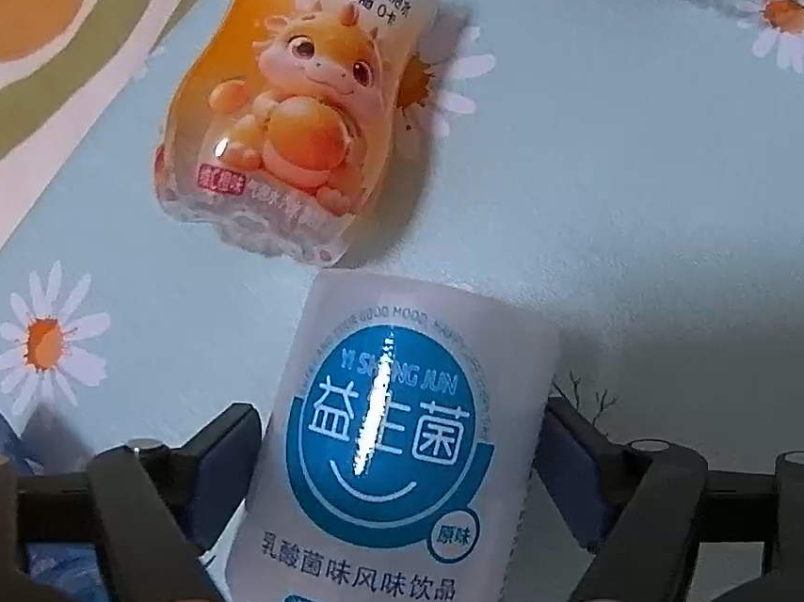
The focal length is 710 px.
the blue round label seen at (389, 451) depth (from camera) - 11.6cm
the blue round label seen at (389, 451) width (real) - 3.8cm
